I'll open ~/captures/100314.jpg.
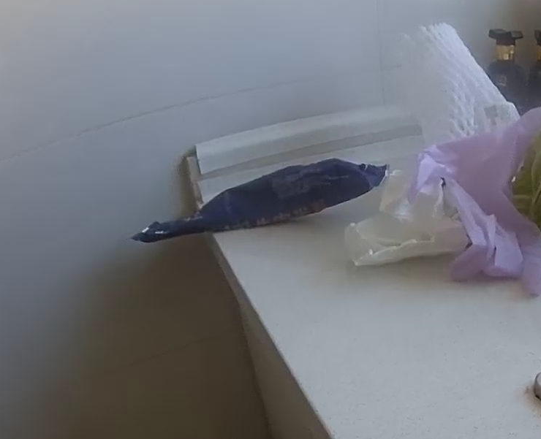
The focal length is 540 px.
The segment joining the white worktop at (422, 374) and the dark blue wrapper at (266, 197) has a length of 25 cm.
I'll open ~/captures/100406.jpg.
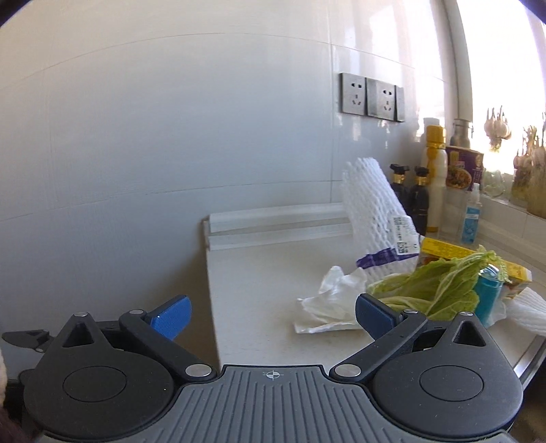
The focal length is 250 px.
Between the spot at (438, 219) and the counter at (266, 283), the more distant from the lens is the spot at (438, 219).
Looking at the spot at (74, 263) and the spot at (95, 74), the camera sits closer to the spot at (95, 74).
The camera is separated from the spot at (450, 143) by 49 cm.
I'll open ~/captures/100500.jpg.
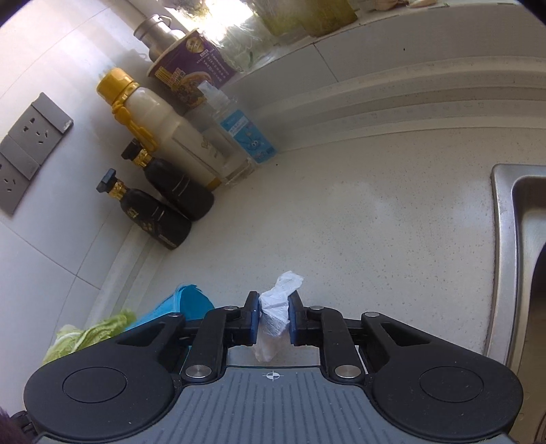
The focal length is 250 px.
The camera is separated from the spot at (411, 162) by 19 cm.
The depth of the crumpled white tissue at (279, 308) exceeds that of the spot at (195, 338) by 4 cm.
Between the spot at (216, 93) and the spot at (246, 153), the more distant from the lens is the spot at (246, 153).
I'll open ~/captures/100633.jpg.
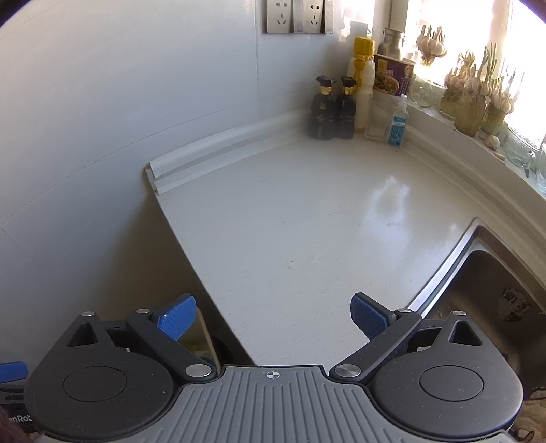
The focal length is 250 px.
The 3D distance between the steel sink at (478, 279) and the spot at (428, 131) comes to 34 cm.
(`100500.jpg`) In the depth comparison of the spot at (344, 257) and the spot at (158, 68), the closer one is the spot at (344, 257).
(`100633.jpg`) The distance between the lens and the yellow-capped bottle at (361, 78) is 45 cm.
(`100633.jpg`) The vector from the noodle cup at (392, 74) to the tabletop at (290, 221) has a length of 45 cm.
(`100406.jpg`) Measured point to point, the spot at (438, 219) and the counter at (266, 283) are 41 cm apart.
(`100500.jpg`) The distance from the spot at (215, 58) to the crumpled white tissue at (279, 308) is 35 cm.
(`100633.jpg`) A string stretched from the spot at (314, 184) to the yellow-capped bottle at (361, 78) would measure 28 cm.
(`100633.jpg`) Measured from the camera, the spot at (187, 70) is 33 cm away.
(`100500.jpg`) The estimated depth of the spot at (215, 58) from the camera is 29 cm.
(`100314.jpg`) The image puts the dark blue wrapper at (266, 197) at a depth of 49 cm.
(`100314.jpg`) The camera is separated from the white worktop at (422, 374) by 28 cm.
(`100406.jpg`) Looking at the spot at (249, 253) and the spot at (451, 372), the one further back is the spot at (249, 253).
